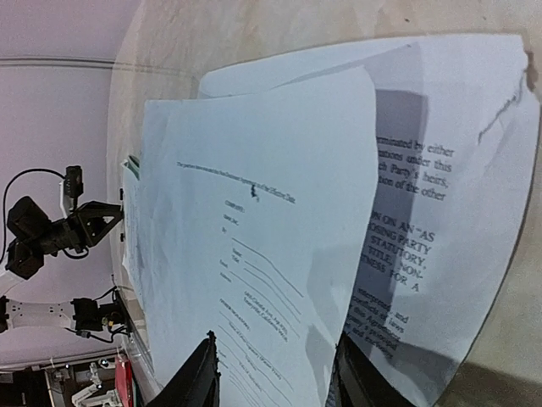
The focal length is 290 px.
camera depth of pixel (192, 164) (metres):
0.215
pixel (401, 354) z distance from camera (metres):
0.087
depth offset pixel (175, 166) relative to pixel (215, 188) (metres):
0.059
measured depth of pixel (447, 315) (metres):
0.074
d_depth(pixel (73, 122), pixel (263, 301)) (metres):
0.614
